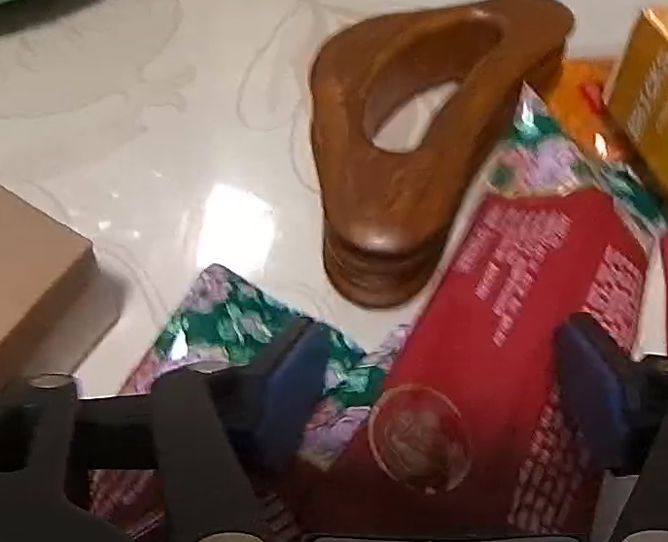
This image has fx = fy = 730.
The distance from the camera to the point at (559,415) minus the distance to the point at (70,405) comes out to 2.2 inches.
The estimated depth of the point at (338,167) from the camera is 7.3 inches.
The point at (214,182) lies at roughly 8.7 inches from the camera.
The estimated depth of the point at (19,9) from the camera is 10.9 inches.
As the crow flies, the point at (604,124) to the point at (636,309) is 3.4 inches.
The real-world distance between the point at (19,9) and the point at (559,415) is approximately 10.4 inches.
In this image, the depth of the point at (636,309) is roughly 6.9 inches.
